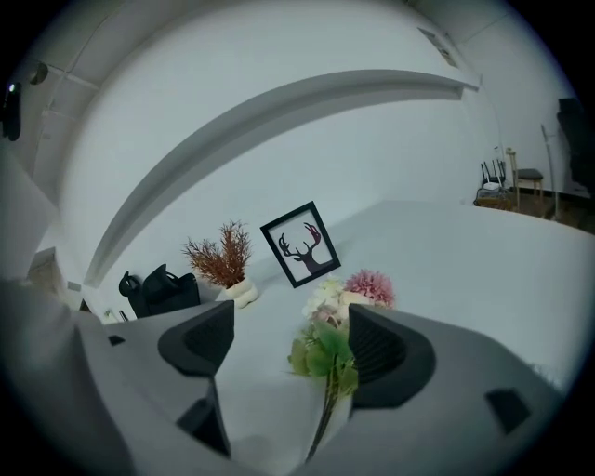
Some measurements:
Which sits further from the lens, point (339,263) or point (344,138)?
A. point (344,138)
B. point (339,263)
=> A
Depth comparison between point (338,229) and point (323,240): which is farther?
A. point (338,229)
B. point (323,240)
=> A
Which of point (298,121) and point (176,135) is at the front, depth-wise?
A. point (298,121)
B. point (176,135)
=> B
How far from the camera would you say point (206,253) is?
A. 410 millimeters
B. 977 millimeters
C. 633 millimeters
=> A
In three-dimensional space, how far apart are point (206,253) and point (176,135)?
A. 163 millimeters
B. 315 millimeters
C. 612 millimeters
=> C
